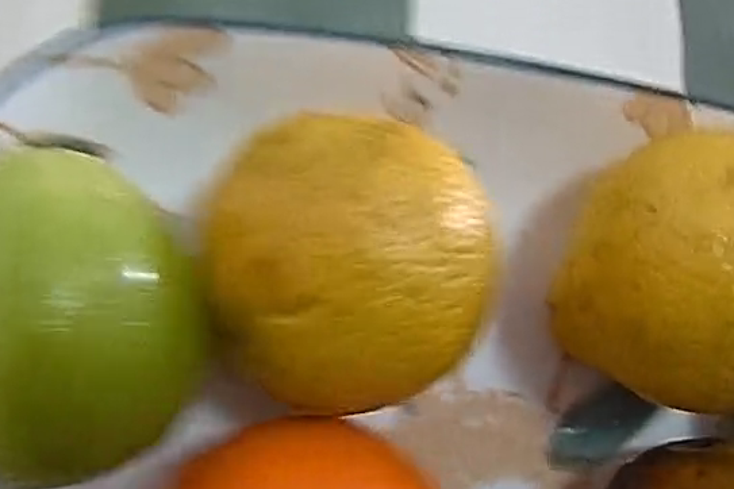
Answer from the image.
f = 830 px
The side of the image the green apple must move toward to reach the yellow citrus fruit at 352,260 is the right.
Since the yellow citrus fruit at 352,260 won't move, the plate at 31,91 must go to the right in the image to meet it.
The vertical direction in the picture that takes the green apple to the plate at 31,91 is up.
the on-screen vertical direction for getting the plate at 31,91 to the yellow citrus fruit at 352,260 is down
